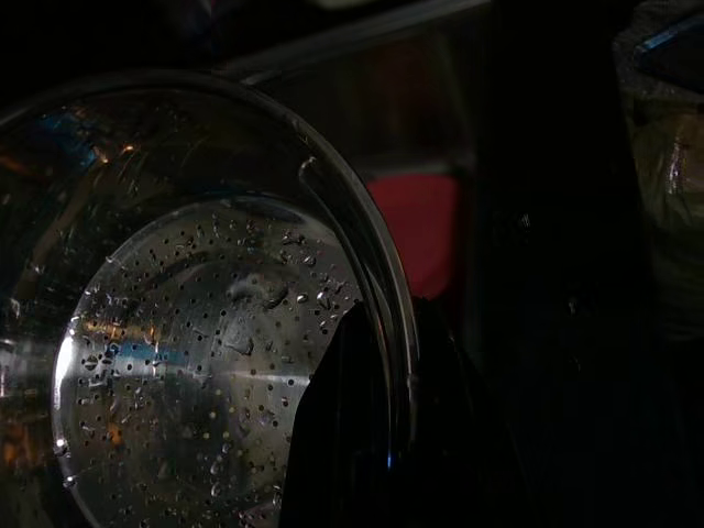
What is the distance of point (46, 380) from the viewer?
0.154 metres

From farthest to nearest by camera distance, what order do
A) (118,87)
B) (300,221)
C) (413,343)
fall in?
1. (300,221)
2. (118,87)
3. (413,343)

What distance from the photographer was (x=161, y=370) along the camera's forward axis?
0.491 ft

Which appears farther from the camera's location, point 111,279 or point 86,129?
point 111,279

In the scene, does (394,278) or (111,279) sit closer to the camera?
(394,278)

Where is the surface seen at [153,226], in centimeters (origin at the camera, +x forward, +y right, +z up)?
(15.3, -6.9, 1.3)

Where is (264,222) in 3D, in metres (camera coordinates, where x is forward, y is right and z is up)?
(0.141, -0.028, 0.013)

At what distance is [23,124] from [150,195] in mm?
38

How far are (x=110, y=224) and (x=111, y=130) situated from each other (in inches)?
1.64

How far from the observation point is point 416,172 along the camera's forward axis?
0.516 m

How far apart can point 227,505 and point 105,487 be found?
0.146 ft

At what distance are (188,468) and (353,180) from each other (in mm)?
114

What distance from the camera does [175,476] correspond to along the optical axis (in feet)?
0.467

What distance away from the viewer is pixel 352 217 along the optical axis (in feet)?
0.258

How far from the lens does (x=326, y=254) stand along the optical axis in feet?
0.439

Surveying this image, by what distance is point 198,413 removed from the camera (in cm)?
14.4

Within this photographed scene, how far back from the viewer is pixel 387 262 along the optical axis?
7.6 centimetres

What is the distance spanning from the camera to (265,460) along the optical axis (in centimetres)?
13.4

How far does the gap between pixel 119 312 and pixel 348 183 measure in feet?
0.382

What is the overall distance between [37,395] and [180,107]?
0.380 feet

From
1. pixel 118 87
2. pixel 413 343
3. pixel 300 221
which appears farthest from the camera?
pixel 300 221

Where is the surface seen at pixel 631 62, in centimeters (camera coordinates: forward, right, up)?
(30.8, 19.0, 13.8)

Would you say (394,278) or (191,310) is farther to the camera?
(191,310)
